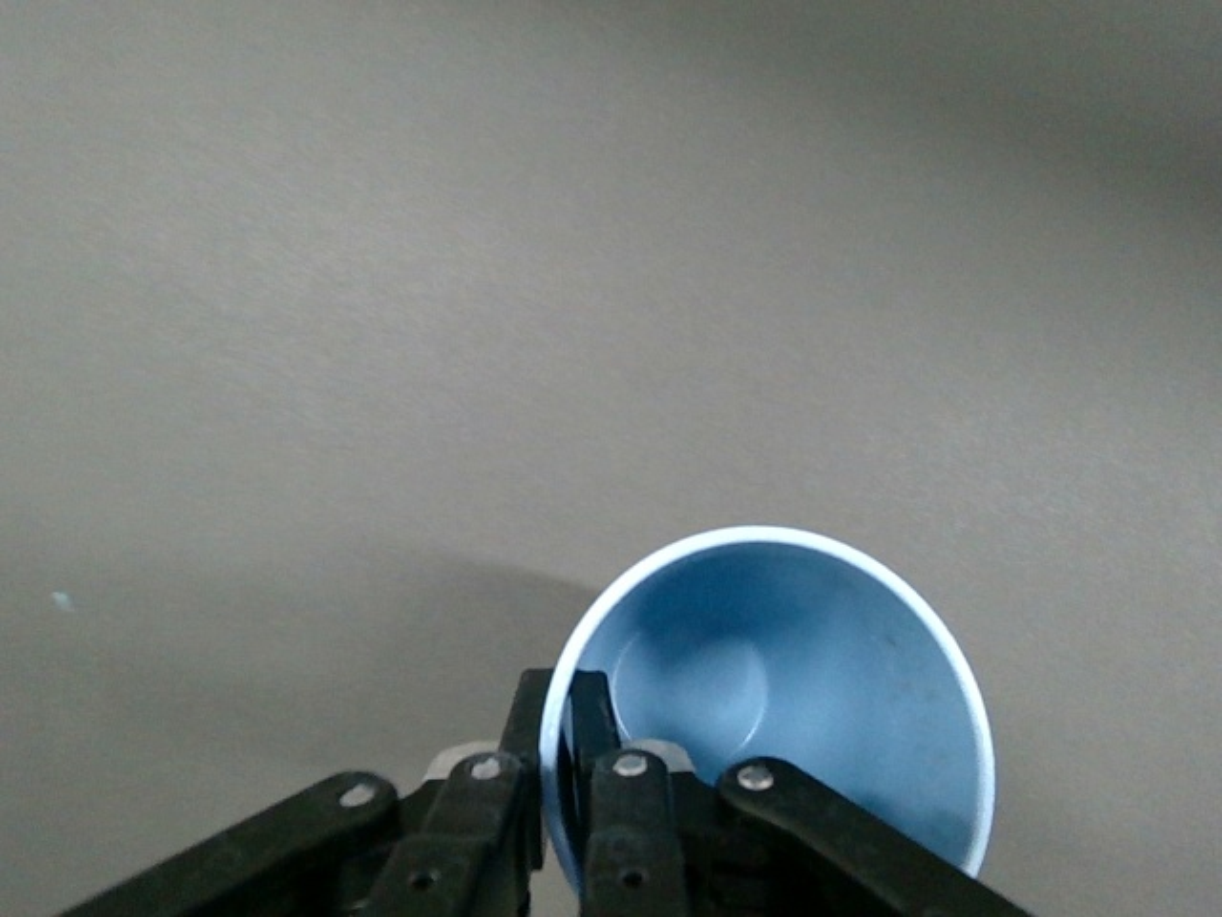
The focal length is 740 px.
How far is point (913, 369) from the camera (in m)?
0.281
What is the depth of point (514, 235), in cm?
28.3
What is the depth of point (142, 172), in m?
0.283
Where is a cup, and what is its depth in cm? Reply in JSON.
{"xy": [802, 690], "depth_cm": 19.4}
